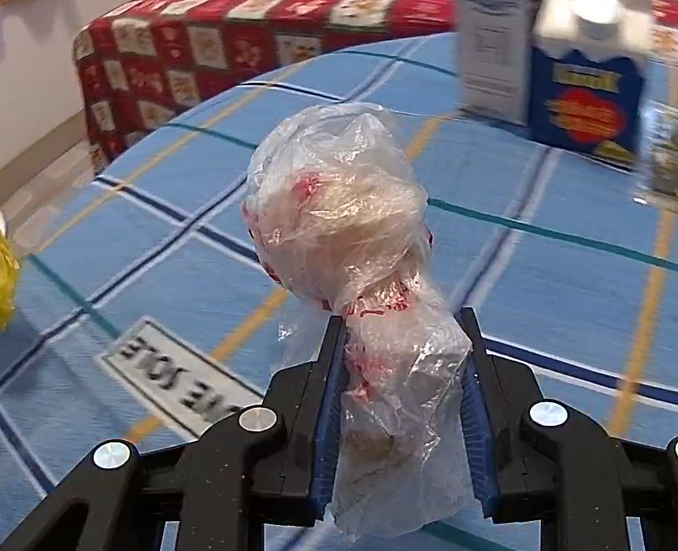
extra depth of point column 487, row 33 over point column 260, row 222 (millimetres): 144
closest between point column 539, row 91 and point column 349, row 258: point column 349, row 258
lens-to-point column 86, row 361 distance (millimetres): 211
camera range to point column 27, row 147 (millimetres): 1614
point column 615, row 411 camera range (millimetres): 160
